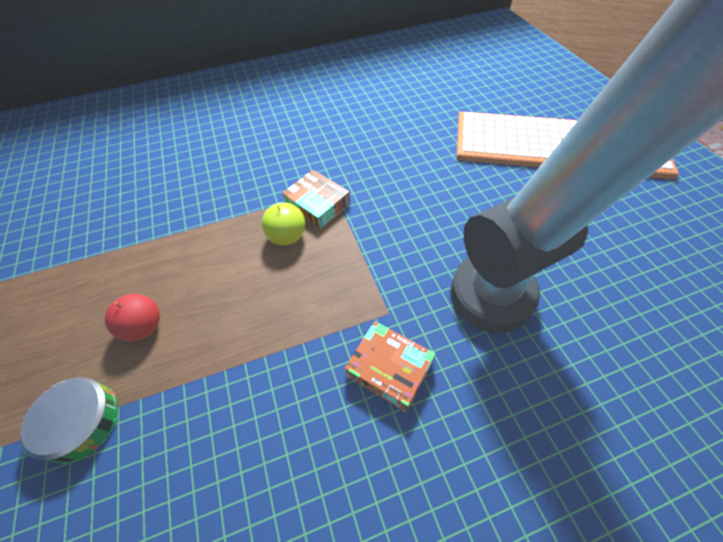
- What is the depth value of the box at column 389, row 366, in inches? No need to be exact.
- 17 inches
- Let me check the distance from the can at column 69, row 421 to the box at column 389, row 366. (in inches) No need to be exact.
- 14 inches
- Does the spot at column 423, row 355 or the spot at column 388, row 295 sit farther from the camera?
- The spot at column 388, row 295
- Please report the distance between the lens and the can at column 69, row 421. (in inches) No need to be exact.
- 15 inches
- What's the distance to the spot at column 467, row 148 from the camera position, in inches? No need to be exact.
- 26 inches
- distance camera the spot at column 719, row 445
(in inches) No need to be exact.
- 15 inches
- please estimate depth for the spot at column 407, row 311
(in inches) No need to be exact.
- 19 inches
